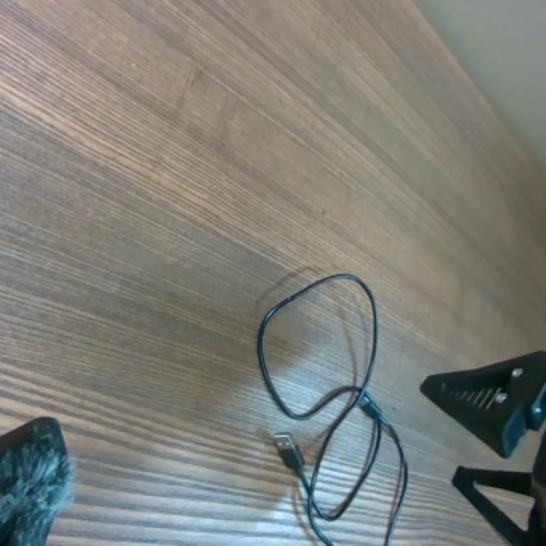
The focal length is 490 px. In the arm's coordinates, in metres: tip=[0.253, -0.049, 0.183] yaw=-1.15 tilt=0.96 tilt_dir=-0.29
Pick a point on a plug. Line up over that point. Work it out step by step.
Plug: pixel (291, 455)
Going straight down, the gripper lands at: (23, 404)
Error right in the picture ≈ 0.179 m
Error up in the picture ≈ -0.040 m
Picture right, in the arm's axes = (cos(yaw), sin(yaw)) = (cos(-1.15), sin(-1.15)) = (0.408, -0.913)
Picture up, in the arm's axes = (-sin(yaw), cos(yaw)) = (0.913, 0.408)
Move = error right × picture right + error up × picture up = 0.179 × (0.408, -0.913) + (-0.040) × (0.913, 0.408) = (0.037, -0.180) m
Goal = tip + move = (0.253, -0.049) + (0.037, -0.180) = (0.290, -0.229) m
Distance to move = √(0.037² + (-0.180)²) = 0.184 m
Lined up to begin with (within 0.02 m)? 0.184 ≥ 0.02, so no
